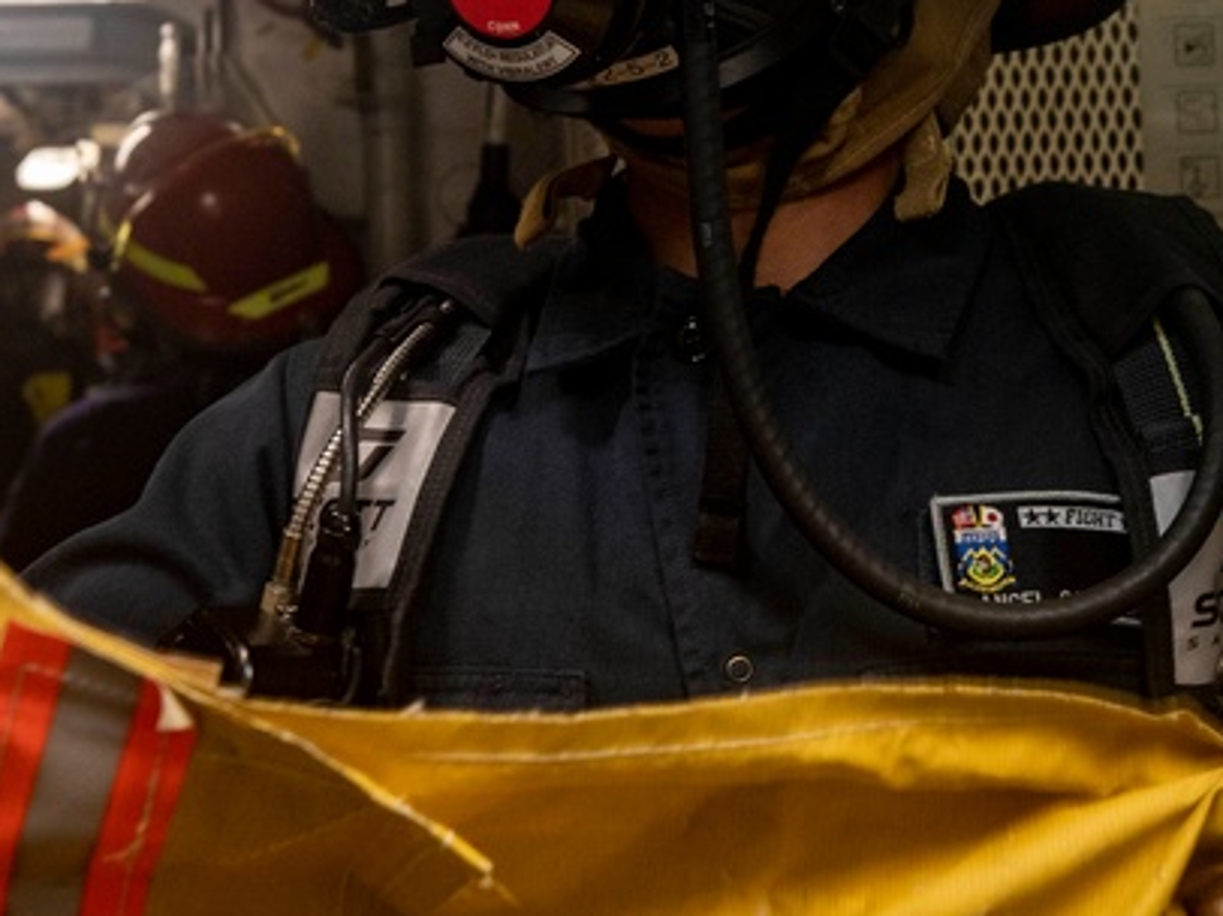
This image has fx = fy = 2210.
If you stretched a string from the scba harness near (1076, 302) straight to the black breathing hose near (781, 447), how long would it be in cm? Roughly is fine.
19
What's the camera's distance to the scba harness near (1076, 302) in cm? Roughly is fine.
94
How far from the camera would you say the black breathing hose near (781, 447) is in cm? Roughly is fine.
81
